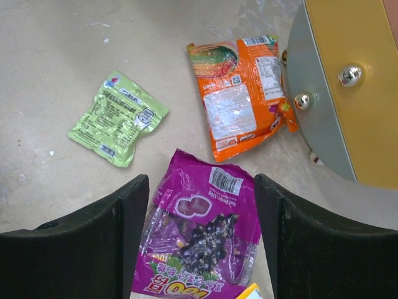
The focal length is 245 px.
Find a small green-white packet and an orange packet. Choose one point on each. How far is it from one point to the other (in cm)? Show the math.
Small green-white packet: at (118, 118), depth ≈ 31.0 cm
Orange packet: at (242, 93), depth ≈ 31.8 cm
Offset across the image ≈ 16.3 cm
Depth offset = 31.8 − 31.0 = 0.8 cm
Distance = √(offset across the image² + depth offset²) = √(16.3² + 0.8²) = 16.3 cm
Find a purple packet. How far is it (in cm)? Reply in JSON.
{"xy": [202, 237], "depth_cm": 26.8}
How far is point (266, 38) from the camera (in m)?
0.338
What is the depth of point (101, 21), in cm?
33.1
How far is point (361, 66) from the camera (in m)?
0.220
